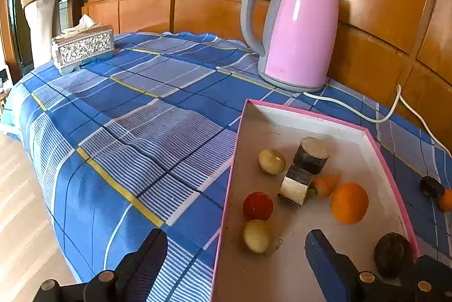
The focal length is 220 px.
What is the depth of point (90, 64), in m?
0.437
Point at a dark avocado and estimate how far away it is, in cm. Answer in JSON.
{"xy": [392, 254], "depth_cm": 15.0}
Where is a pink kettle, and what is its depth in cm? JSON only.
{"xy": [295, 29], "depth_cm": 31.4}
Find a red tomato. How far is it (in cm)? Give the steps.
Pixel: (258, 206)
Edges: (242, 206), (273, 206)
Apparent span = 273 - 242 = 31 px
Physical span ≈ 2.6 cm
Distance from the camera = focal length · physical span / apparent span = 220 · 2.6 / 31 = 18.5 cm
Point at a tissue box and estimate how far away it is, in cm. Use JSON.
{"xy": [83, 44], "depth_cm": 38.0}
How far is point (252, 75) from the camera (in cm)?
41.8
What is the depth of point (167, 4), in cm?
60.0
